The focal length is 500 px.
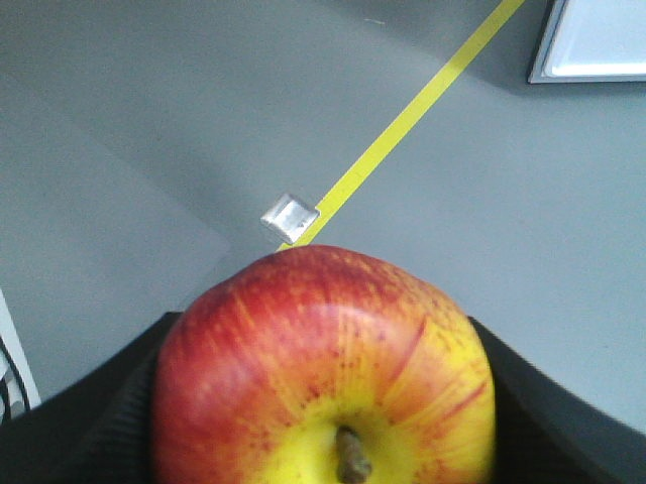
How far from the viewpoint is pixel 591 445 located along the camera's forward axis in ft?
0.237

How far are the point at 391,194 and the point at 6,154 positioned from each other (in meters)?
1.172

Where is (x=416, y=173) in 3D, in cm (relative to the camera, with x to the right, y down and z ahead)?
(24.1, -13.4, 130.7)

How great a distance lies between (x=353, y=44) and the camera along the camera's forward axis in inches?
61.06

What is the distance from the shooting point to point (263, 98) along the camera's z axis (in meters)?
1.499

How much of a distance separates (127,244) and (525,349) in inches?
39.53

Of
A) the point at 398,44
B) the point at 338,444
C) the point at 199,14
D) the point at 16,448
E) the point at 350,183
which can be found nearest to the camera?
the point at 16,448

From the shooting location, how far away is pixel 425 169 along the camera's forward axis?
131.0 centimetres

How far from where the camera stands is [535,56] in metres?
1.281

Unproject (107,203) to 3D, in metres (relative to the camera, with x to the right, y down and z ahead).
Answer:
(-0.603, -0.061, 1.399)

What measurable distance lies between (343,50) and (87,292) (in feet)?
3.299

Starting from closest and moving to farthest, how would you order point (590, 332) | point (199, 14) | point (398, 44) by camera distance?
point (590, 332), point (398, 44), point (199, 14)

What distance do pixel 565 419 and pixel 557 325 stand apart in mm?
1127

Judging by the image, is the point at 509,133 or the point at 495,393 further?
the point at 509,133

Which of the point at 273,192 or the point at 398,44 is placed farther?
the point at 398,44

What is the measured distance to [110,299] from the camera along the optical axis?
1.259 m

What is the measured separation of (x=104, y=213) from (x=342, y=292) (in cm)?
142.7

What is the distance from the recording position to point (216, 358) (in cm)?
8.8

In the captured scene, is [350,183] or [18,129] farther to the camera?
[18,129]

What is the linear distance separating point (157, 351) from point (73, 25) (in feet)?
6.654

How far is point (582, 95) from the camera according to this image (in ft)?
4.426

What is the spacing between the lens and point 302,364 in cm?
8.6

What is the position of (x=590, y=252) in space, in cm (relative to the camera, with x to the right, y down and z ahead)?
(60.9, 6.3, 115.2)
